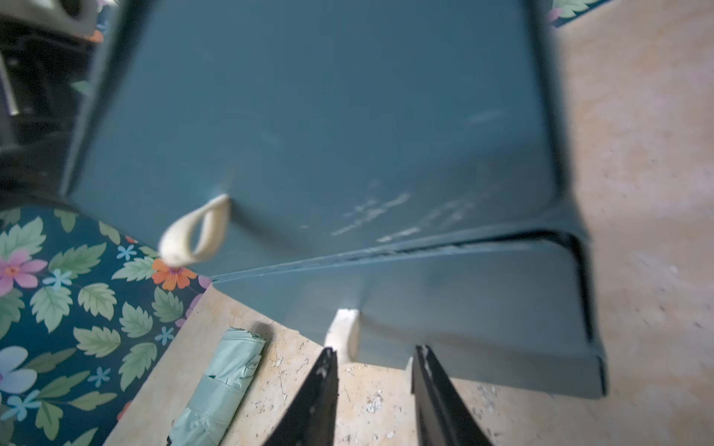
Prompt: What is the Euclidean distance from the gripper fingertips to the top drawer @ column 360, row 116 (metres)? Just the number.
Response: 0.084

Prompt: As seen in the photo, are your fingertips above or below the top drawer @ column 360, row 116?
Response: below

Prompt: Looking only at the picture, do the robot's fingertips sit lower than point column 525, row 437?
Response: no

